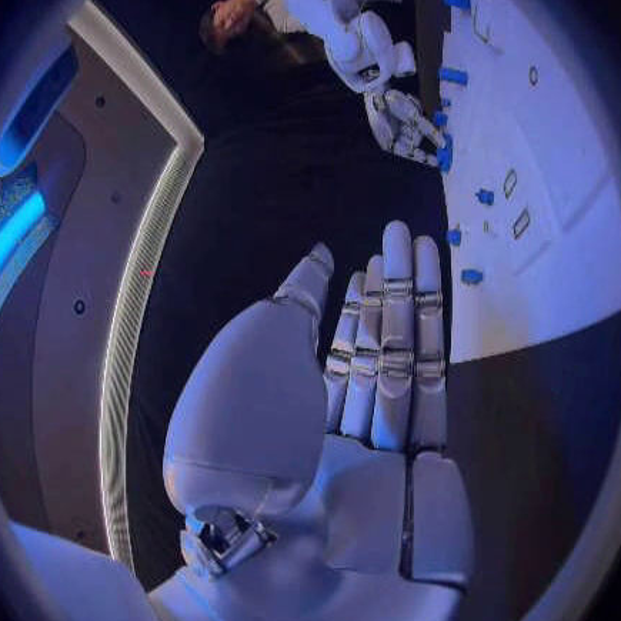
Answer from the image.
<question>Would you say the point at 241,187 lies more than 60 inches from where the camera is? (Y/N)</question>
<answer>N</answer>
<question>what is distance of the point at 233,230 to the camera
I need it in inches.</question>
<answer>about 35.2 inches</answer>
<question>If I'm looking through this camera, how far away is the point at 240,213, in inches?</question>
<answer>about 35.9 inches</answer>
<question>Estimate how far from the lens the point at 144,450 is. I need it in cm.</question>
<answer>about 72.8 centimeters</answer>
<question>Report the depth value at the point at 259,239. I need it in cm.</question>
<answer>about 83.5 centimeters</answer>
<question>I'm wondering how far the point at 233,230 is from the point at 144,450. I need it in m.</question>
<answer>about 1.111 meters</answer>
